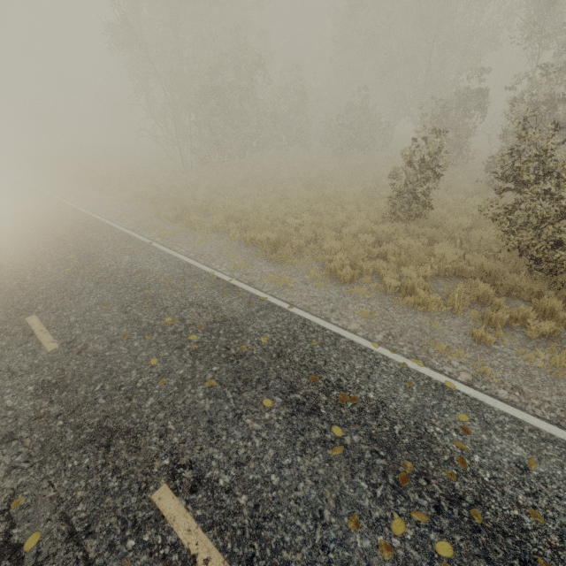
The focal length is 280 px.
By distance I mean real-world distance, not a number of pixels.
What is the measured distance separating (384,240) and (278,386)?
21.6 feet

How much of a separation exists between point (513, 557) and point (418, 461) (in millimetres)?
1000

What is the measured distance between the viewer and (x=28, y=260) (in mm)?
8094

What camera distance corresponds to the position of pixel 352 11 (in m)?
19.8

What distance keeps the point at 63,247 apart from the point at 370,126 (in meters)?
21.9

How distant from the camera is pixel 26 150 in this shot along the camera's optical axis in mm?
28453

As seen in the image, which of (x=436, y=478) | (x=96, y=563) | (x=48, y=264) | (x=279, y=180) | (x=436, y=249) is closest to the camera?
(x=96, y=563)

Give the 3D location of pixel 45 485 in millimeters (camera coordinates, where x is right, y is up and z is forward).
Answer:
(-2693, -2301, 3209)

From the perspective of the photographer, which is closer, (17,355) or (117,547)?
(117,547)

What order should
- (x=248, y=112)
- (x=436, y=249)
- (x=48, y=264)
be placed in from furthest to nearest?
(x=248, y=112), (x=48, y=264), (x=436, y=249)

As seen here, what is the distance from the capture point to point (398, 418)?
12.6 feet

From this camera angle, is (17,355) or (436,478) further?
(17,355)

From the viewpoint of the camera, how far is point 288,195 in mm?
13734

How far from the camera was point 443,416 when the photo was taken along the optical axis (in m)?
3.85

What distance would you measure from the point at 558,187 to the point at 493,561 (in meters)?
6.29

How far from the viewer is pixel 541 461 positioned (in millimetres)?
3359

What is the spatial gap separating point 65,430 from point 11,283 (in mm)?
5403

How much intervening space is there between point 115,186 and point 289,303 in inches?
562

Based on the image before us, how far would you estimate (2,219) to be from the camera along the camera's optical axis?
1126cm

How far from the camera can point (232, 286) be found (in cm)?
686

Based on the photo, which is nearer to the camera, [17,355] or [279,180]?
[17,355]

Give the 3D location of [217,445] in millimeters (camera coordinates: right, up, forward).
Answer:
(-813, -2029, 3539)

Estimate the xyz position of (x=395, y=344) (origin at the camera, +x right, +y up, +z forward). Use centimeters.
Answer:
(210, -114, 527)
